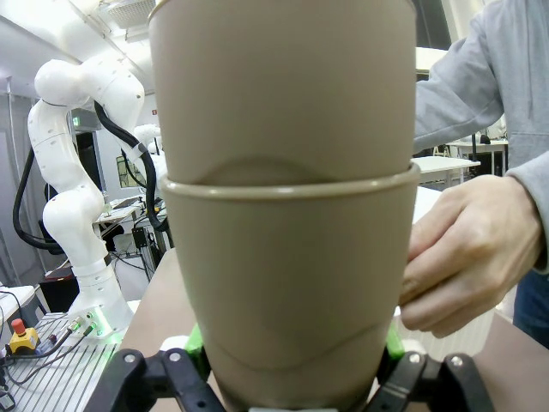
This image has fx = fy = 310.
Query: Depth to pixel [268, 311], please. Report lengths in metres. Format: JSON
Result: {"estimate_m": 0.072}
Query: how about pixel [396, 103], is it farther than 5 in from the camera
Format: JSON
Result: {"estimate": false}
